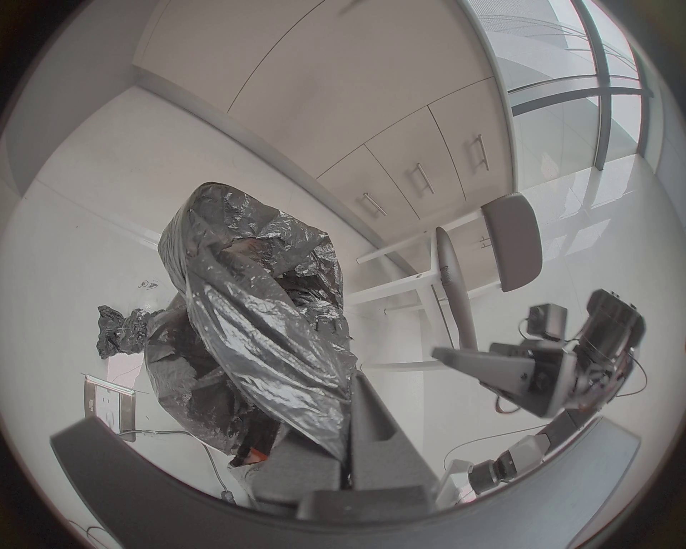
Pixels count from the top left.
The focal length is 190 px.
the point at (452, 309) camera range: 0.385 m
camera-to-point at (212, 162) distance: 0.441 m
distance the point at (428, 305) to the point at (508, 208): 0.485 m
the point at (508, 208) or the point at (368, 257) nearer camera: the point at (508, 208)
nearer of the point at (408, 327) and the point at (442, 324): the point at (442, 324)
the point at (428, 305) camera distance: 0.438 m
